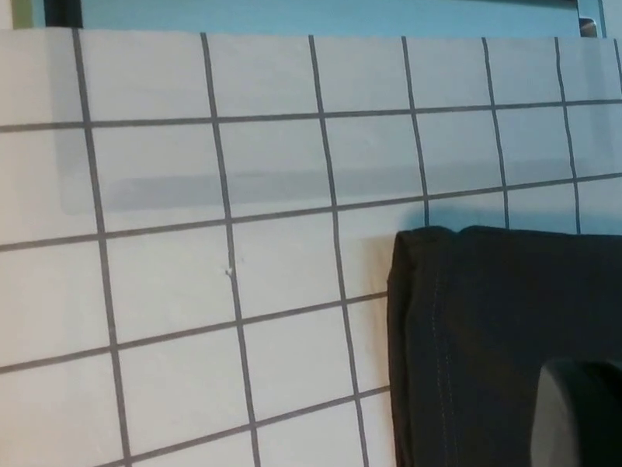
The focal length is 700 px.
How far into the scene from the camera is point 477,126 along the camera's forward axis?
323 millimetres

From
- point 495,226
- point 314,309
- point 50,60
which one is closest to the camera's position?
point 50,60

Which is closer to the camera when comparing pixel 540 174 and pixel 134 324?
pixel 134 324

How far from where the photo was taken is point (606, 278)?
1.097ft

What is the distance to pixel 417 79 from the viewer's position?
308 millimetres

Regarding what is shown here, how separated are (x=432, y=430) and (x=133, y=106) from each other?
172 millimetres

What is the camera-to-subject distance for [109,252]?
240mm

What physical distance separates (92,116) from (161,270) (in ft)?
0.187

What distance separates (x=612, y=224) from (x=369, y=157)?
150mm

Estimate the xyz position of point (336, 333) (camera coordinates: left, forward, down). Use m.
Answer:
(-0.010, 0.279, 0.040)

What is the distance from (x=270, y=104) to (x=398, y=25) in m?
0.074

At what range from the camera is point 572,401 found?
0.099m

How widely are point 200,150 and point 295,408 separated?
103 mm

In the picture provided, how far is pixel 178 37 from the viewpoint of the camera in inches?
10.10

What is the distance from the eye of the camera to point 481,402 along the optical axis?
29.6cm

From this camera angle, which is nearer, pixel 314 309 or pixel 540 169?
pixel 314 309

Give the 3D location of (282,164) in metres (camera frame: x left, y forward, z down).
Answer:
(0.011, 0.273, -0.027)

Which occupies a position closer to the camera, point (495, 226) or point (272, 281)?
point (272, 281)

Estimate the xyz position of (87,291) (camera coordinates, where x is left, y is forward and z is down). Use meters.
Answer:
(0.074, 0.235, 0.019)

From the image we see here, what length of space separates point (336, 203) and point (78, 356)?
114 millimetres

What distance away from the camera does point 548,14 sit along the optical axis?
1.138 feet

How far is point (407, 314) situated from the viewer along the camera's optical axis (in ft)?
0.927

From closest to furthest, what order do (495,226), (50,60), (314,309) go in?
(50,60), (314,309), (495,226)
